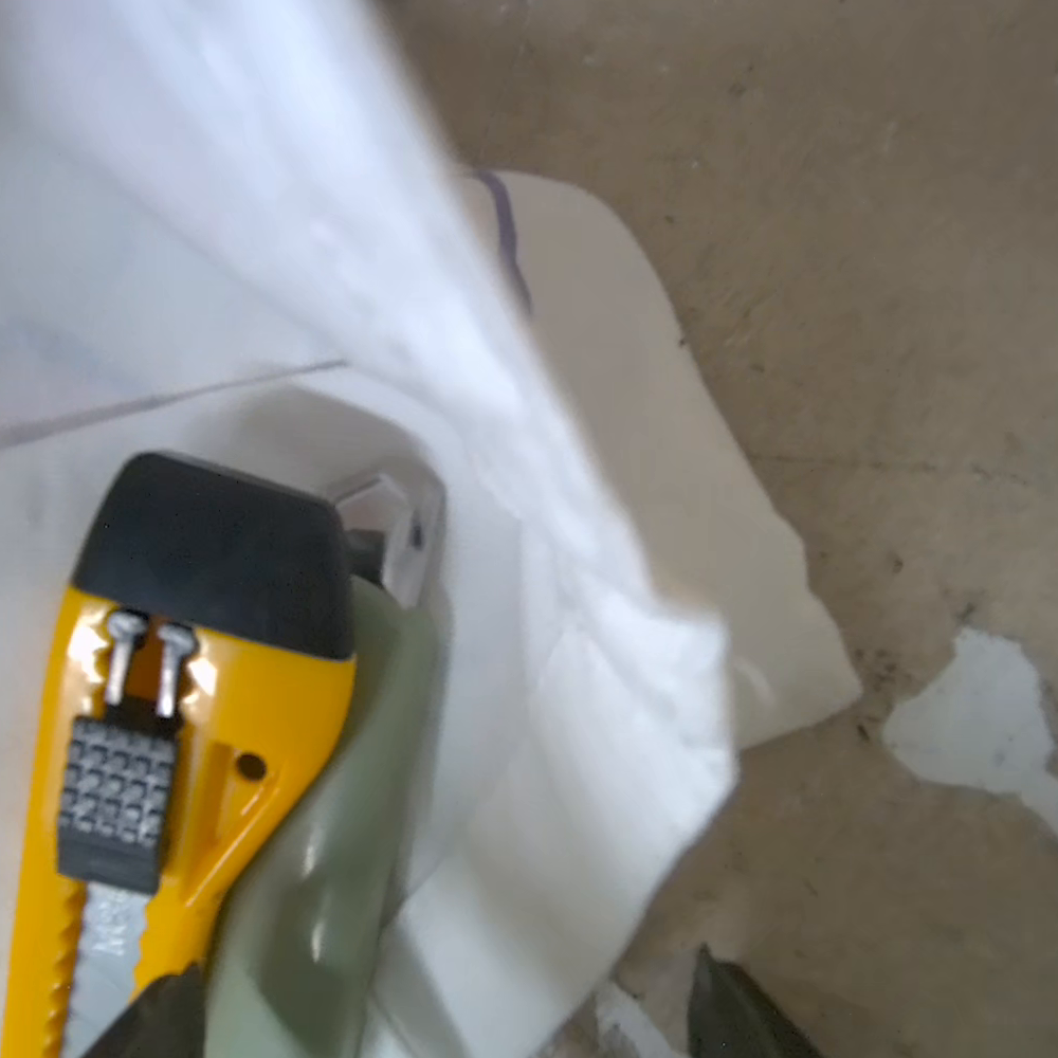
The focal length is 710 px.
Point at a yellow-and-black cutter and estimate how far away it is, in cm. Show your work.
Location: (202, 648)
Endpoints: (32, 790), (273, 830)
Span in the image = √((273 - 32)² + (830 - 790)²) = 244 px
Actual span ≈ 3.3 cm
Distance from the camera = focal length · actual span / span in the image = 710 · 3.3 / 244 = 9.6 cm
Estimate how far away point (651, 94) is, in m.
0.122
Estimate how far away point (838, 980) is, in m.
0.101
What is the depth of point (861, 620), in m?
0.104
